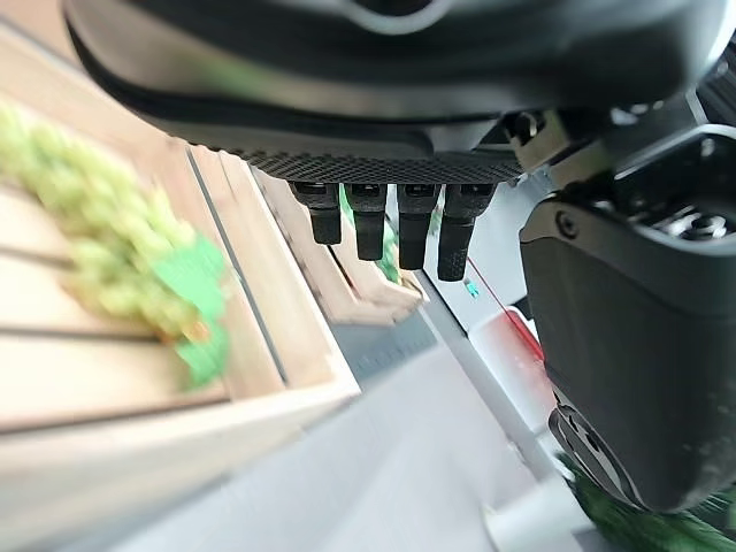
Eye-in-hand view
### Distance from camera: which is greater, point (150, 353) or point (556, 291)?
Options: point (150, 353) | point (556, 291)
point (150, 353)

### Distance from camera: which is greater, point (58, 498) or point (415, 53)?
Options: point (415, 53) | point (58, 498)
point (58, 498)

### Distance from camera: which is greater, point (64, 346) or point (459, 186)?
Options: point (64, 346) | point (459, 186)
point (64, 346)

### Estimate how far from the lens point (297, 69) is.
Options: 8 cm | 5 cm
5 cm

